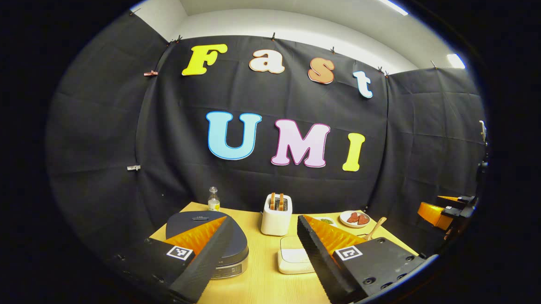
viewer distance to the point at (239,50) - 764 mm
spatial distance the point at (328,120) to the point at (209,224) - 864 mm
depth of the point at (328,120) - 823 mm
